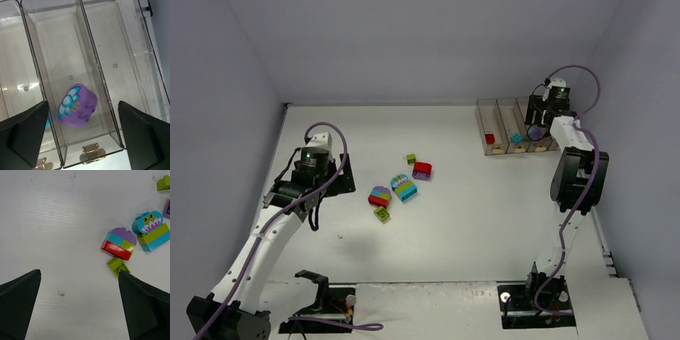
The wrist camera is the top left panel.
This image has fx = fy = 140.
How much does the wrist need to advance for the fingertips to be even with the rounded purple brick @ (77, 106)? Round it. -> 2 cm
